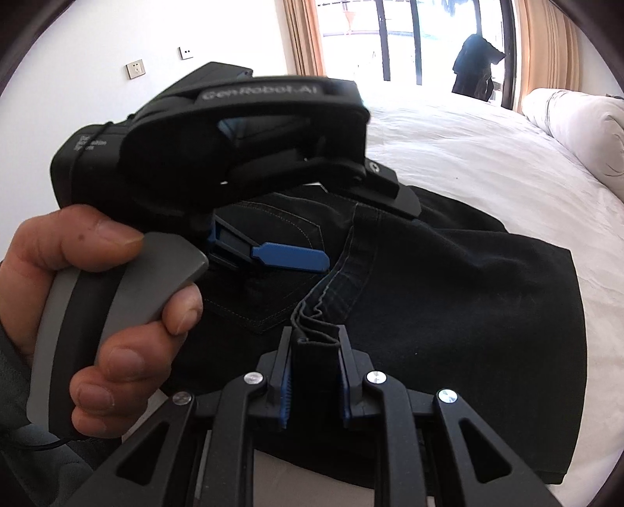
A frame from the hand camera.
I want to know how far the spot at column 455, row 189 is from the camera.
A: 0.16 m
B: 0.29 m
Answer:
B
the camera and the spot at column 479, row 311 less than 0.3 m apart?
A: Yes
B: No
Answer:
A
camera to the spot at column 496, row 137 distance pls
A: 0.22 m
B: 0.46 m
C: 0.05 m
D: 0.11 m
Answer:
B
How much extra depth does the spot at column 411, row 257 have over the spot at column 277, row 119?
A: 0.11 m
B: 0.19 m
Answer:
A
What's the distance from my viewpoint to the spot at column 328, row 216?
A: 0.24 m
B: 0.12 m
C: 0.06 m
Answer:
A
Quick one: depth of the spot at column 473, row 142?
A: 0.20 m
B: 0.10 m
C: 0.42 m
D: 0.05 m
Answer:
C
